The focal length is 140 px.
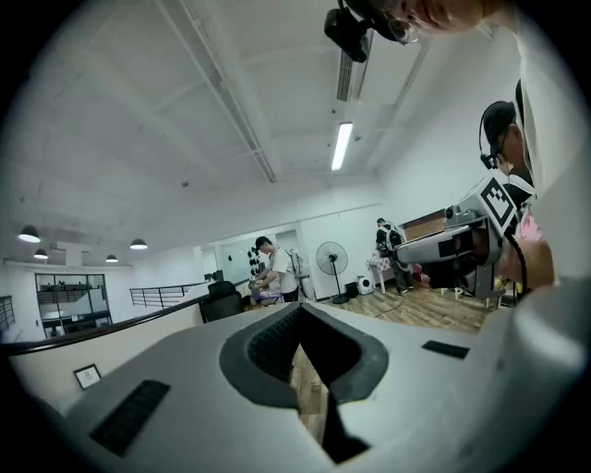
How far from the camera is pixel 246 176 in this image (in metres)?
3.586

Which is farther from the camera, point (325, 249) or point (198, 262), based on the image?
point (198, 262)

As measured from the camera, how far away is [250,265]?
558.2 cm

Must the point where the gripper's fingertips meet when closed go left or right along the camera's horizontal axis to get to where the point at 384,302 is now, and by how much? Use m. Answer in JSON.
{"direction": "right", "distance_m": 1.713}

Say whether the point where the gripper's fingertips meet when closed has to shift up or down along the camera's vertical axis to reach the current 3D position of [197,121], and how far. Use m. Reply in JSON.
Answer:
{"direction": "up", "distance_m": 1.931}

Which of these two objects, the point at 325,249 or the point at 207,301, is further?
the point at 325,249

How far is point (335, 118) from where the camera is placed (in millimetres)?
2092

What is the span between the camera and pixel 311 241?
138.49 inches

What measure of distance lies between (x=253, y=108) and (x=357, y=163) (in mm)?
2956

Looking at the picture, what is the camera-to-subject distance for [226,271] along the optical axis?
5592 mm

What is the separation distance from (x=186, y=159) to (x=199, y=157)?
320mm

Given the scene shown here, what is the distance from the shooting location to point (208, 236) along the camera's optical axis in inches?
148.04

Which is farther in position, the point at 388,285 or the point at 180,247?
the point at 180,247

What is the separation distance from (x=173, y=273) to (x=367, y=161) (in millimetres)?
7369

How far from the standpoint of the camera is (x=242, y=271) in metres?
5.567

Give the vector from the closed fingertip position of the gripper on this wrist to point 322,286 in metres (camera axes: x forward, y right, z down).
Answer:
(3.238, 0.626, 1.257)

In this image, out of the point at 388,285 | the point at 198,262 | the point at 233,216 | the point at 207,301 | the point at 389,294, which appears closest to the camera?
the point at 207,301

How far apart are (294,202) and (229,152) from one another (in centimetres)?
197.3

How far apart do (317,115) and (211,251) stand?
5901mm

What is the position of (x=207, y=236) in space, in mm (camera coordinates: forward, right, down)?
(3776, -2715, 39)

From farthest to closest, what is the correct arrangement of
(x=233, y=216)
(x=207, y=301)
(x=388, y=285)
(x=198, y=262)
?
(x=198, y=262)
(x=233, y=216)
(x=388, y=285)
(x=207, y=301)

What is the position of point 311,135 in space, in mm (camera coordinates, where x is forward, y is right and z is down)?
(2458, 286, -2009)

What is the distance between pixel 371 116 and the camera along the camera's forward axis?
6.384 feet

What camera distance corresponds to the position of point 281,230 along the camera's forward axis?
5401mm

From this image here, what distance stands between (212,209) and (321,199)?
3.222 metres

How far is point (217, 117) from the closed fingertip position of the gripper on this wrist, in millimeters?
2863

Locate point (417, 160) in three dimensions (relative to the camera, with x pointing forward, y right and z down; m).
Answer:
(2.127, 2.470, -1.532)
